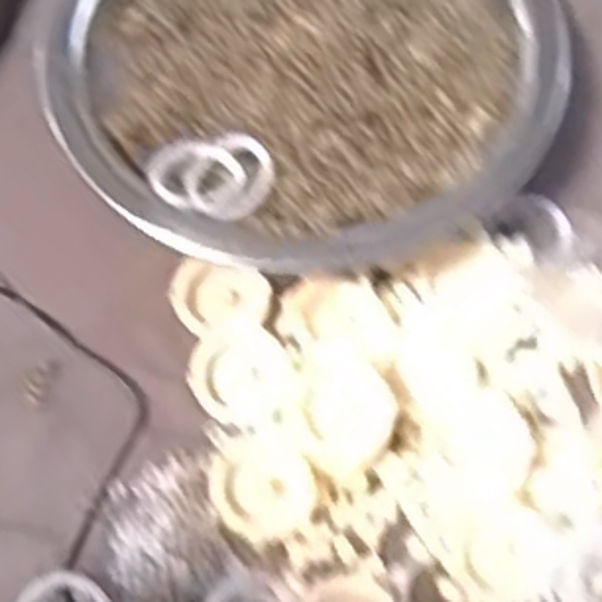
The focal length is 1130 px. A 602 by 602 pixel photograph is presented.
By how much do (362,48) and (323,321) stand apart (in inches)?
6.66

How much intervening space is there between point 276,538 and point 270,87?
0.266 meters

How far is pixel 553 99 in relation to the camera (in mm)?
664

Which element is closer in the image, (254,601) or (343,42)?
(254,601)

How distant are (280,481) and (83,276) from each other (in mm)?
171

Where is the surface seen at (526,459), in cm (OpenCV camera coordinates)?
(12.0, 8.5, 62.9)

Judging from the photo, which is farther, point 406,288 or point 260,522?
point 406,288

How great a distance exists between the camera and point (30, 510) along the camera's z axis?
618mm

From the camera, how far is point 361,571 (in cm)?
61.7

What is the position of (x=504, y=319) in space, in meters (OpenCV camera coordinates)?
(0.119, 0.010, 0.680)

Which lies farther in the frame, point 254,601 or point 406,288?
point 406,288

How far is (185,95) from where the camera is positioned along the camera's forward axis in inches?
28.50

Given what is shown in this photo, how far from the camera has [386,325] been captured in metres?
0.667

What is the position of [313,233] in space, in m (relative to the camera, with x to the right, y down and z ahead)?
(0.007, -0.039, 0.649)

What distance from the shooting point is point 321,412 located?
620 mm

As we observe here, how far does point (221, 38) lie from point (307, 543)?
323 millimetres

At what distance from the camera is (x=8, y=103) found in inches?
27.94

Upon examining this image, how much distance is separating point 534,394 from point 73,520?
10.65 inches

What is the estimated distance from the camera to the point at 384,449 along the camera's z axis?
2.051 ft

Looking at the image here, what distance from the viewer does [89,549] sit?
2.020 ft

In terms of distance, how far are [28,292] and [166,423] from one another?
4.63 inches
